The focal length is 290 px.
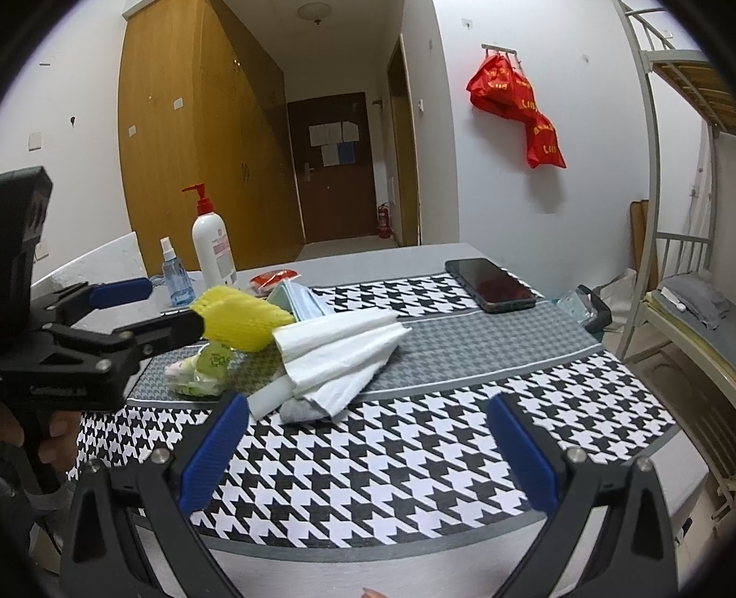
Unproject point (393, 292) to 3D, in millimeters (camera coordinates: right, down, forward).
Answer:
(35, -9, 398)

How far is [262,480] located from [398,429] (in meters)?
0.102

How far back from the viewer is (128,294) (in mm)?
169

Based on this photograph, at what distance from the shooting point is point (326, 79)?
9.874 ft

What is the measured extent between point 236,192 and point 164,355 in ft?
5.683

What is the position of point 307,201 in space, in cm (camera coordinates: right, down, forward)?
(-83.0, -135.0, 373.4)

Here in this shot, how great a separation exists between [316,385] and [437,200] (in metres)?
1.609

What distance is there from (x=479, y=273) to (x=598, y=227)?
1619 mm

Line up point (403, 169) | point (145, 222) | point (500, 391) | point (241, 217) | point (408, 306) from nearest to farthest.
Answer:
point (500, 391) < point (408, 306) < point (145, 222) < point (241, 217) < point (403, 169)

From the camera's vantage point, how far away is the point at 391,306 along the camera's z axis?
362 mm

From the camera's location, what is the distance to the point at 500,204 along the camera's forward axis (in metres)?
1.269

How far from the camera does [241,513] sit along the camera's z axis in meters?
0.128

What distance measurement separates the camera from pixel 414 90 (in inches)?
61.96

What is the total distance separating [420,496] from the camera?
137 mm

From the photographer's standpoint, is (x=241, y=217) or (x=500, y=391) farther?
(x=241, y=217)

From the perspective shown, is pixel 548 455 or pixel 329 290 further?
pixel 329 290

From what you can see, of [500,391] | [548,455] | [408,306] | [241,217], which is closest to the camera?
[548,455]

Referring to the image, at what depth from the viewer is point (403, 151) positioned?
2.515 m

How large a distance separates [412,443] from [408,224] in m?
2.814

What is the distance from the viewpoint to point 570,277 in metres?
1.446

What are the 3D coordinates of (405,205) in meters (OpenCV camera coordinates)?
(0.376, -0.938, 2.754)

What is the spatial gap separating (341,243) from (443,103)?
2711 mm
